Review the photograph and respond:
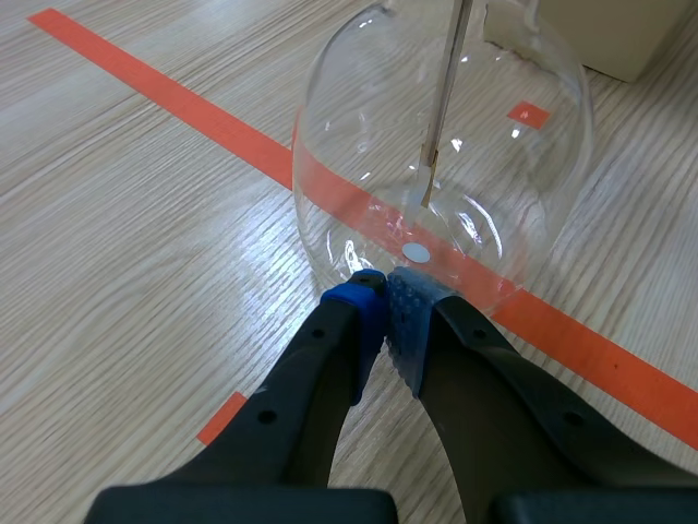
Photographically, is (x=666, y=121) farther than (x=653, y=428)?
Yes

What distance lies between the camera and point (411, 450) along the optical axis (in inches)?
5.54

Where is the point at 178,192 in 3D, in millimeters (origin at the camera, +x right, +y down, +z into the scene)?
(-83, -38, 204)

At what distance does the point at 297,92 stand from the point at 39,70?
0.16 meters

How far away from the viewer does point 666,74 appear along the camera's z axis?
9.69 inches

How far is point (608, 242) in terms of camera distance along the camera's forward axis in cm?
18.4

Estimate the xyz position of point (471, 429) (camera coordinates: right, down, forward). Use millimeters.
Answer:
(24, 32, 86)

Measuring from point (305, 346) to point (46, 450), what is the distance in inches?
4.68

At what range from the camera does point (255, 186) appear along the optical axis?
0.673 feet

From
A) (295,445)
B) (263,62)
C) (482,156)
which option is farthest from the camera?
(263,62)

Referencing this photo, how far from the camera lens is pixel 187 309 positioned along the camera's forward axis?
17.0 centimetres

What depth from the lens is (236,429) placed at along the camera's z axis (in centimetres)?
6.4

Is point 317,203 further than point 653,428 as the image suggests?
Yes

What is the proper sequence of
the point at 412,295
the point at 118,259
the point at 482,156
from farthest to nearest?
the point at 482,156
the point at 118,259
the point at 412,295

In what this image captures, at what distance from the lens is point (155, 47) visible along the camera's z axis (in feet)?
0.89

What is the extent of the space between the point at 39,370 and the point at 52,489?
0.146ft

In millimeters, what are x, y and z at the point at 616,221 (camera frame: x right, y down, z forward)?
(118, -22, 190)

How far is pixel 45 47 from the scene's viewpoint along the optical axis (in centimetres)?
27.5

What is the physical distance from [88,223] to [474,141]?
18.9 centimetres

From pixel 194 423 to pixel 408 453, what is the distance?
0.07 m

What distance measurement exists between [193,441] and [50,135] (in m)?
0.19

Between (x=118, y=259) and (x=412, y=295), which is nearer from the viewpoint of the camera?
(x=412, y=295)

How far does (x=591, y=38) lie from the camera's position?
24.1 cm
